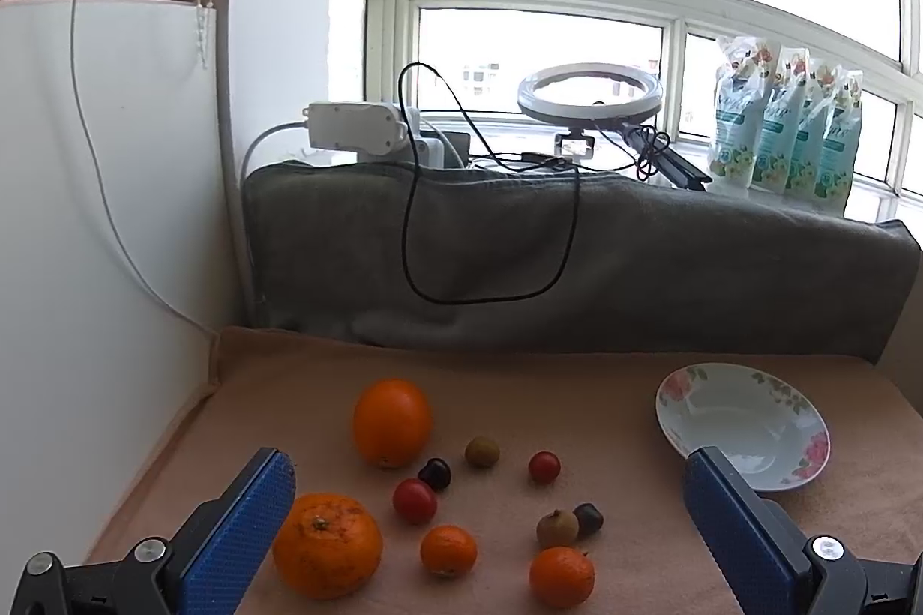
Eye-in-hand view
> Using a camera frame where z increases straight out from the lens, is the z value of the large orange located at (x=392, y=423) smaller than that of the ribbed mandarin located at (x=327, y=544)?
no
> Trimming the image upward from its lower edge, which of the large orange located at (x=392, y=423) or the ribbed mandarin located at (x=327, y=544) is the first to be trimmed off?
the ribbed mandarin
